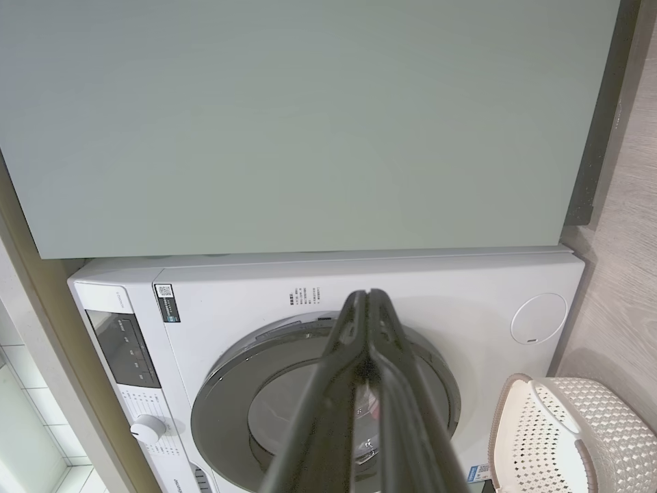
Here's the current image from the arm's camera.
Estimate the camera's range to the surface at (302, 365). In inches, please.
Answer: 22.7 in
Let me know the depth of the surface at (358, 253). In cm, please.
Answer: 55.4 cm
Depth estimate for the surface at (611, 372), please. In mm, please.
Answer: 514 mm
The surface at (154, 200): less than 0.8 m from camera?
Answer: yes
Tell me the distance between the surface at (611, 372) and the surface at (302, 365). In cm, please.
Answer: 54.9 cm
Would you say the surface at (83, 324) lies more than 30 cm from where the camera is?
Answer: yes
